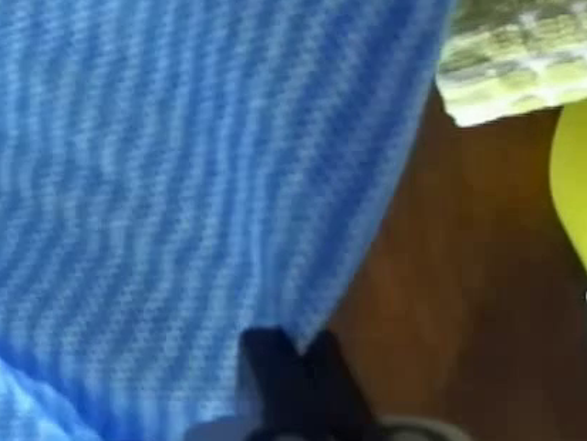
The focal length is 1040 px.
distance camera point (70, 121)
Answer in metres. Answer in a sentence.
The camera sees point (70, 121) at a depth of 0.194 m.
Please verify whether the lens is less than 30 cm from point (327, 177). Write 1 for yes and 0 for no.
1
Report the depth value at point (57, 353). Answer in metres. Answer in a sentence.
Along the camera's viewing axis, point (57, 353) is 0.193 m out.
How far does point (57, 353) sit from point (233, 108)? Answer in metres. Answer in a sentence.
The vector from point (233, 108) to point (57, 353) has a length of 0.057 m.
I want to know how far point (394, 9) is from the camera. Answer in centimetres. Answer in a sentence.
Point (394, 9) is at a depth of 17.0 cm.
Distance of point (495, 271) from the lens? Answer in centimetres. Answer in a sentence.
Relative to the camera, point (495, 271) sits at a depth of 34.8 cm.
